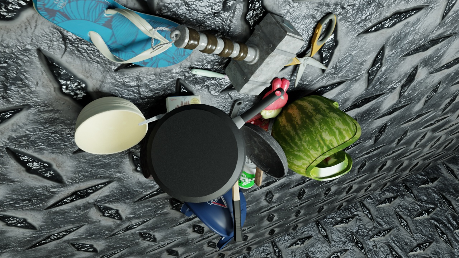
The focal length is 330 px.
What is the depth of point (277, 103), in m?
0.911
